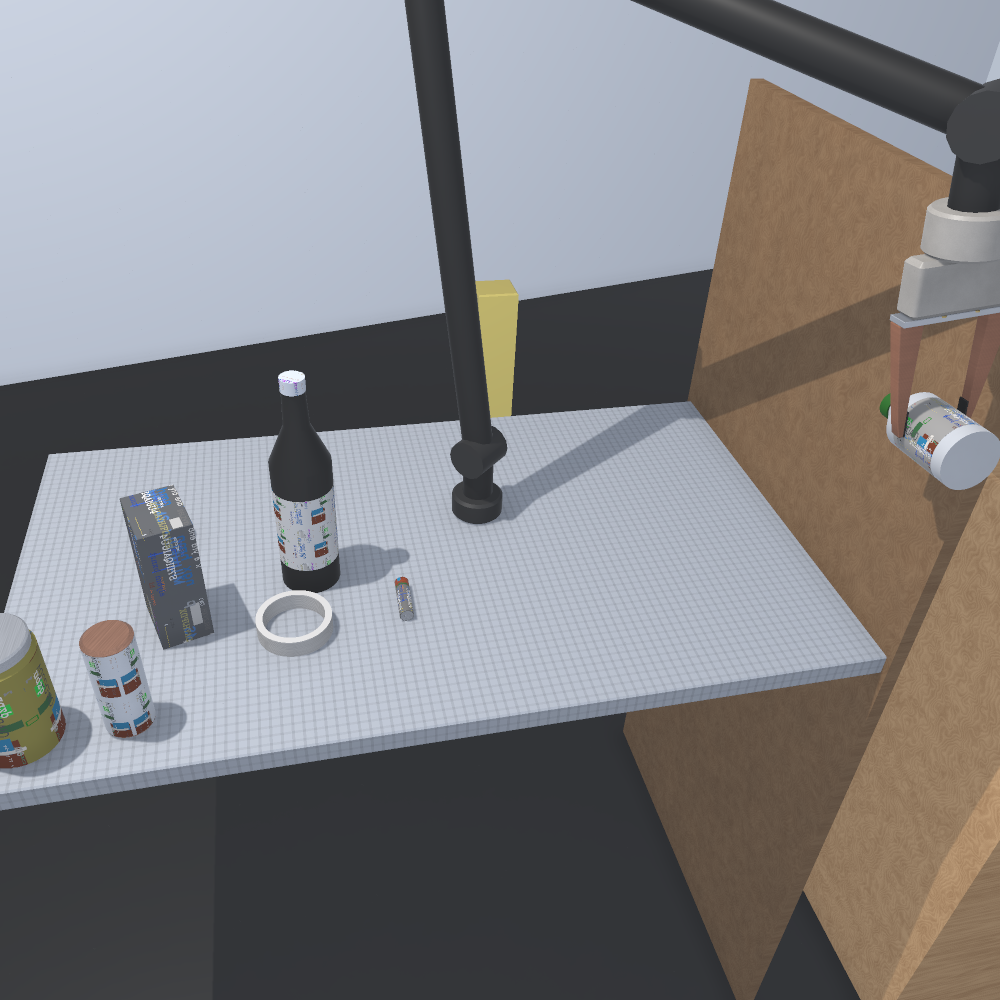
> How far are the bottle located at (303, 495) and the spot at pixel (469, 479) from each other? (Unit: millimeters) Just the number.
280
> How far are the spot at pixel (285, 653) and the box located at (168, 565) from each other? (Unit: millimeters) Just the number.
173
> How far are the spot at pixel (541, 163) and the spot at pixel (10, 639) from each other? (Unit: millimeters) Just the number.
3374
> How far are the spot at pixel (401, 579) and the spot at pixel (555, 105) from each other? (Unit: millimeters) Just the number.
3058
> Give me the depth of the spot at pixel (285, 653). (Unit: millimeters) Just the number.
1101
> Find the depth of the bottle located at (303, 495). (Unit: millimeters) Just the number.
1100
